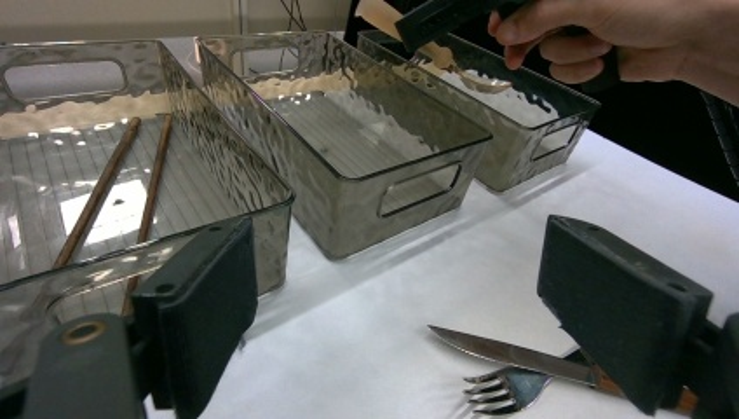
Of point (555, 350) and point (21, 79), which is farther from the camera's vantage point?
point (21, 79)

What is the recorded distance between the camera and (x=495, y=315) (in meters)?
0.268

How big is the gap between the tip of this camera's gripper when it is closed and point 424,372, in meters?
0.147

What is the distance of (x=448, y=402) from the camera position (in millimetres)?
216

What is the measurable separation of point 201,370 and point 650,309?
81mm

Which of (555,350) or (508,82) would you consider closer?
(555,350)

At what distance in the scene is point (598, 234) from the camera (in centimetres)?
8.3

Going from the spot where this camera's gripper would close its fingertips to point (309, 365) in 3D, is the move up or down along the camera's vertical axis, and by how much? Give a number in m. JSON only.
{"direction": "down", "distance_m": 0.083}

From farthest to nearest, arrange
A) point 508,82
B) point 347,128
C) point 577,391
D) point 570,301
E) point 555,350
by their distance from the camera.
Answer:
1. point 508,82
2. point 347,128
3. point 555,350
4. point 577,391
5. point 570,301

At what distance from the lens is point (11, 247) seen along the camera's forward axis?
243 mm

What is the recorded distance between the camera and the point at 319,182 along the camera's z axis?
0.256 m

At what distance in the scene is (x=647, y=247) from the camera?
0.360 metres

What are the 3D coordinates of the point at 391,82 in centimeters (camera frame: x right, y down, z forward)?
(2.2, -13.0, 38.8)

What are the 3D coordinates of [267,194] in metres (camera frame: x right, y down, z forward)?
(-0.065, -0.010, 0.241)

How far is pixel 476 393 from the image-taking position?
222 millimetres

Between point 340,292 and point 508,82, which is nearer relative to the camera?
point 340,292

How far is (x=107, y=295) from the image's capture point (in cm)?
18.2

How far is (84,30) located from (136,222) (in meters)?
0.777

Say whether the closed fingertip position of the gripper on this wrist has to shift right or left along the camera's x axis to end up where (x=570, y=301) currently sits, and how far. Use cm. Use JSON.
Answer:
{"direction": "right", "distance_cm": 3.6}

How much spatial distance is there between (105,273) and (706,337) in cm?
19.8

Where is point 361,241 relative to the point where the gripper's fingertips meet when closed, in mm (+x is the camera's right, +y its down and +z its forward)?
(-16, 16, 172)

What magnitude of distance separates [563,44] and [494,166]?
14.9 cm

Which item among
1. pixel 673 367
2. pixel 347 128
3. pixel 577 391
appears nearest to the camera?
pixel 673 367

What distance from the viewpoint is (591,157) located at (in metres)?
0.490

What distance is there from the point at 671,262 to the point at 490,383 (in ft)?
0.815

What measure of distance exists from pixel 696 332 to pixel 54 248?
319mm

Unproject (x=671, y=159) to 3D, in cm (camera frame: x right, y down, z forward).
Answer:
(51.6, -8.6, 64.0)
